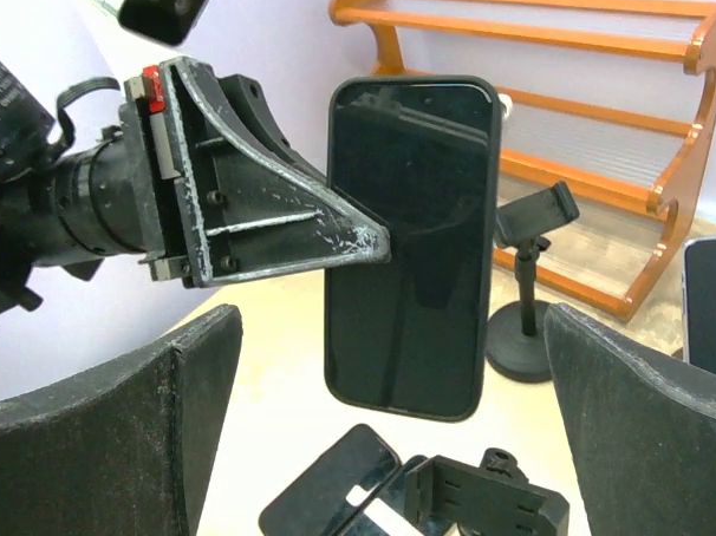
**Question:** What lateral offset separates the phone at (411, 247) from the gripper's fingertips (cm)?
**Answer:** Right: 0.7 centimetres.

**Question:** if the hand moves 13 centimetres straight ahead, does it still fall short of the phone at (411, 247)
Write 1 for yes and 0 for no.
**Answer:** 0

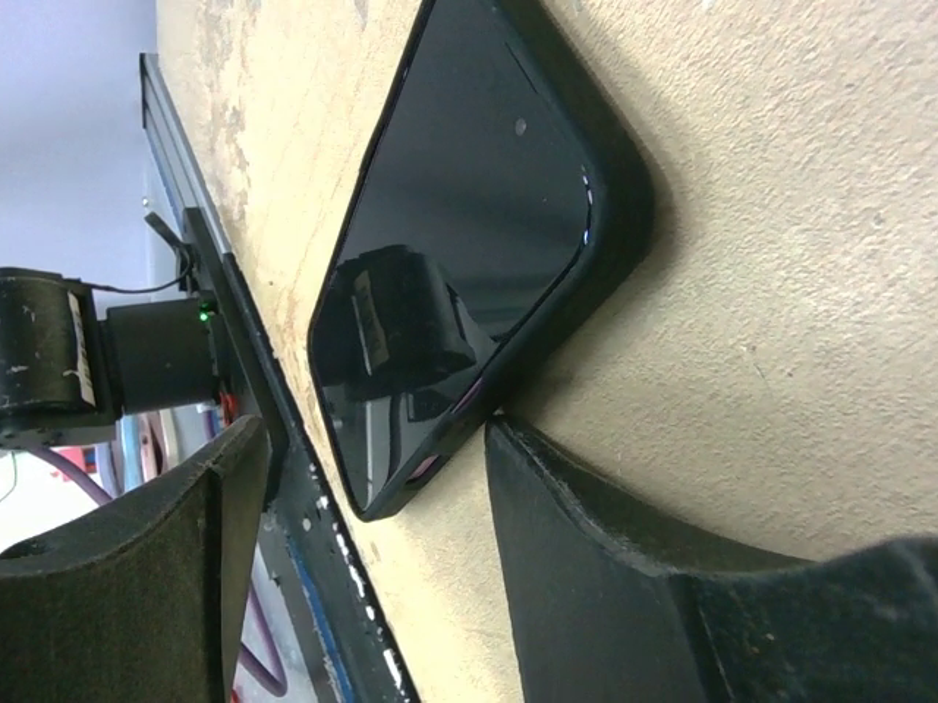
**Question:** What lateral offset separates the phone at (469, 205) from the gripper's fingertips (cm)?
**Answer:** Right: 1.9 centimetres.

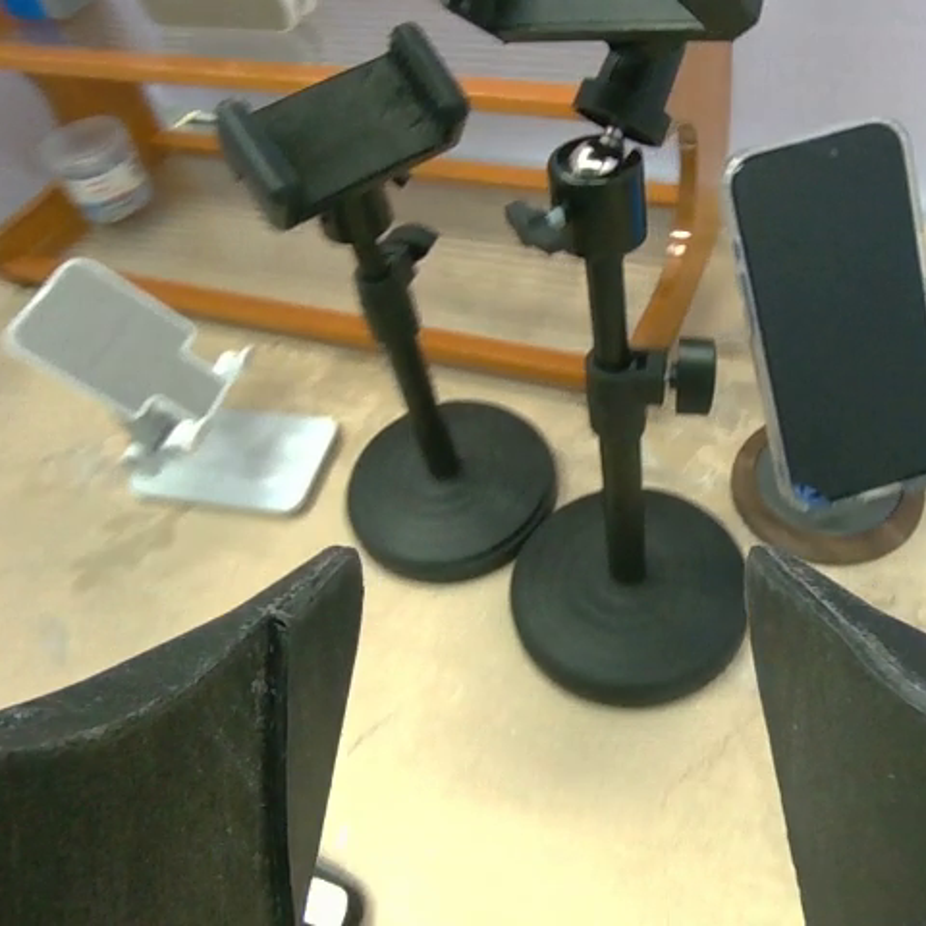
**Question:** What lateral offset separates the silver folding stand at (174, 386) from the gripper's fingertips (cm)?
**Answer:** Left: 19.6 centimetres.

